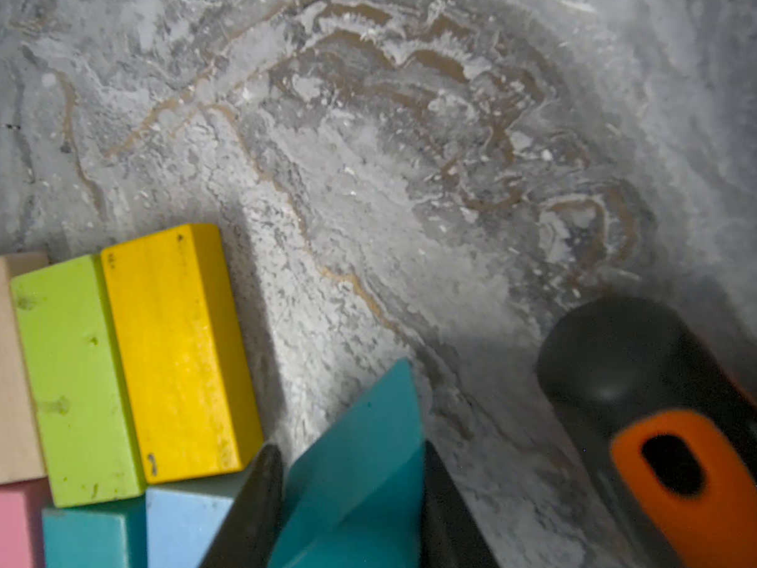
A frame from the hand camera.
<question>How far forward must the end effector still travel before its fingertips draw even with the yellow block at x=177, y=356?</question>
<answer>18 mm</answer>
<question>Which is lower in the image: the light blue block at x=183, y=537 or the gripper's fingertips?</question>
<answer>the light blue block at x=183, y=537</answer>
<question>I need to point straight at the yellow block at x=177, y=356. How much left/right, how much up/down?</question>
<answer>left: 44 mm, up: 14 mm</answer>
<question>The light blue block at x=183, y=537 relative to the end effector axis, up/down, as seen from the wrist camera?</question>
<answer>down: 24 mm</answer>
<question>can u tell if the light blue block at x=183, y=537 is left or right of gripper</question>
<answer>left</answer>
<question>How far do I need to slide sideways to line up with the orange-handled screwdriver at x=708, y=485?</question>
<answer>right: 56 mm</answer>
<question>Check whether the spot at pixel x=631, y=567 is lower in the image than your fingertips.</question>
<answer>yes</answer>
